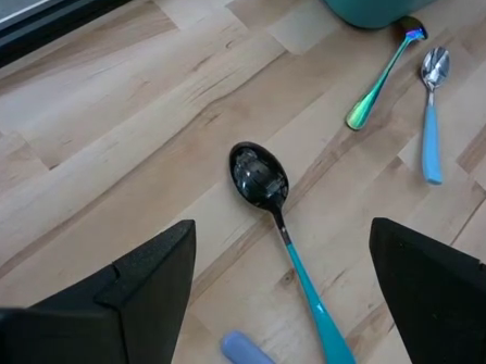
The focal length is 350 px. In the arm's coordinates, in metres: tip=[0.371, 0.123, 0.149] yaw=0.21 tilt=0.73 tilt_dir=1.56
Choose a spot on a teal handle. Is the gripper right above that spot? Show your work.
Teal handle: pixel (314, 298)
Spot straight below the gripper: (223, 274)
Offset right in the image ~ 0.065 m
Offset up in the image ~ -0.017 m
Image right, in the arm's axes = (cos(yaw), sin(yaw)) = (cos(0.21), sin(0.21)) = (0.978, 0.208)
Image up, in the arm's axes = (-sin(yaw), cos(yaw)) = (-0.208, 0.978)
Move = offset right * image right + offset up * image up = 0.065 * (0.978, 0.208) + (-0.017) * (-0.208, 0.978) = (0.067, -0.003) m
Target = tip + move = (0.371, 0.123) + (0.067, -0.003) = (0.438, 0.120) m
Distance to move = sqrt(0.067**2 + (-0.003)**2) = 0.067 m
Lined up (within 0.02 m)? 0.067 >= 0.02, so no
